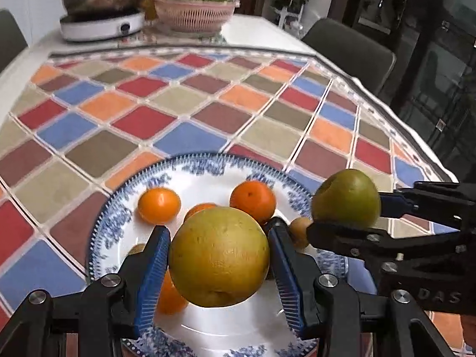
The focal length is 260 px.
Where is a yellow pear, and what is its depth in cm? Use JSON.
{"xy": [219, 255], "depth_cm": 10.1}
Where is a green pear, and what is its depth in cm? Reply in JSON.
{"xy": [346, 198], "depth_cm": 14.0}
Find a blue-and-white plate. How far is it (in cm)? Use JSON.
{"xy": [180, 347], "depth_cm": 14.1}
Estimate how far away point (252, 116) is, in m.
0.374
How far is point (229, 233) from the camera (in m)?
0.108
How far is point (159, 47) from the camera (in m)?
0.550
